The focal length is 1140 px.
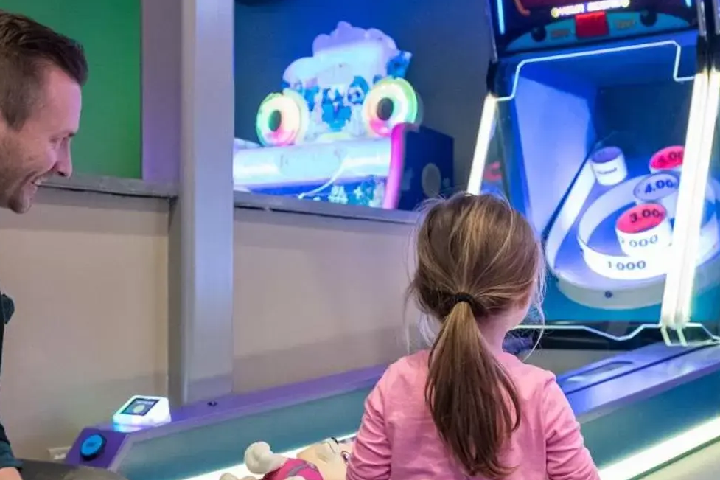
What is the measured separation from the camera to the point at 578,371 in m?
3.30

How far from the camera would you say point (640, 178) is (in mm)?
4164

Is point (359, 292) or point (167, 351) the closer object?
point (167, 351)

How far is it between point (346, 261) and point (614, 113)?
132 centimetres

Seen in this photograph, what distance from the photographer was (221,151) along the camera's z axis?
319 cm

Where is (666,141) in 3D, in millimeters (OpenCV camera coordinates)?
(1137, -361, 4239)

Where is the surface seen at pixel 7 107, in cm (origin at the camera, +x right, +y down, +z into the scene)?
(-46, -17, 151)

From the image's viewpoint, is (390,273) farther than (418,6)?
No

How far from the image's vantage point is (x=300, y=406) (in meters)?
2.97

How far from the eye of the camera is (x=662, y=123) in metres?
4.29

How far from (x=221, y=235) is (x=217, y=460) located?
683 millimetres

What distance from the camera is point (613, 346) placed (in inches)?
151

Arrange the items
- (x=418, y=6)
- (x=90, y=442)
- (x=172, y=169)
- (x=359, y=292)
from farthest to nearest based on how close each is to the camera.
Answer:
(x=418, y=6) → (x=359, y=292) → (x=172, y=169) → (x=90, y=442)

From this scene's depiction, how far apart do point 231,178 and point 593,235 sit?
151 centimetres

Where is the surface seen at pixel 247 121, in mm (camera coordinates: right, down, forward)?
(-662, -693, 6812)

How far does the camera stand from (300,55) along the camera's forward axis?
651cm

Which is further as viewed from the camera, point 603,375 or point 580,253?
point 580,253

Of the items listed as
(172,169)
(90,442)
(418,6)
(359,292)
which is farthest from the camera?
(418,6)

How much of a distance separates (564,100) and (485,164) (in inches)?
16.7

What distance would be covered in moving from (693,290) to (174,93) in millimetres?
1767

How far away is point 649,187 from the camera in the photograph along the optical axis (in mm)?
4102

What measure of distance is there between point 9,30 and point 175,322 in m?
1.66

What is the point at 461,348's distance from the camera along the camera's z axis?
148 cm
